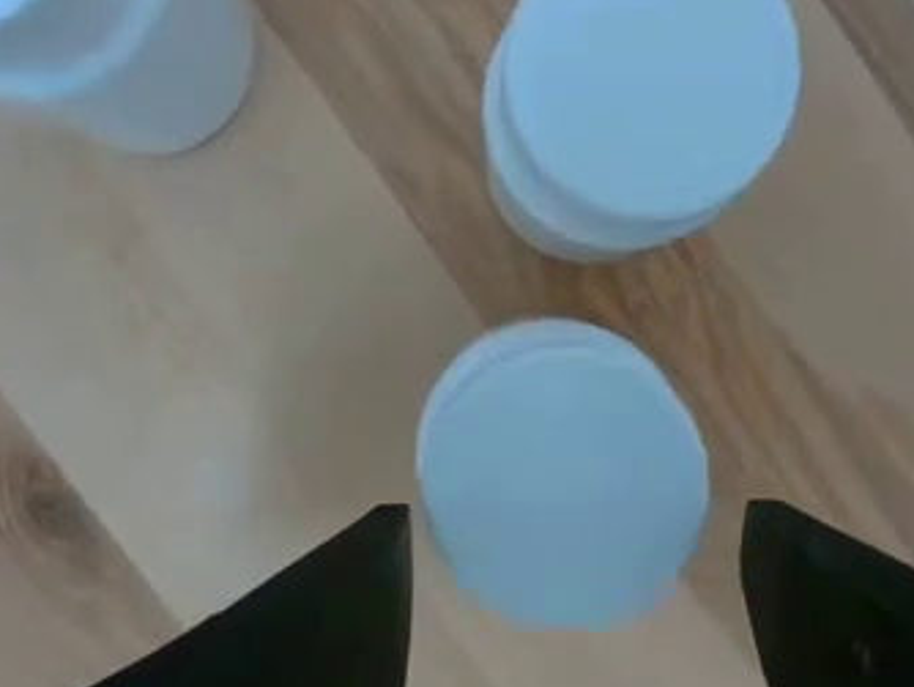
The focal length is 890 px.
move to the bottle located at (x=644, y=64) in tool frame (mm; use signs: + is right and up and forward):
[6, 56, 13]
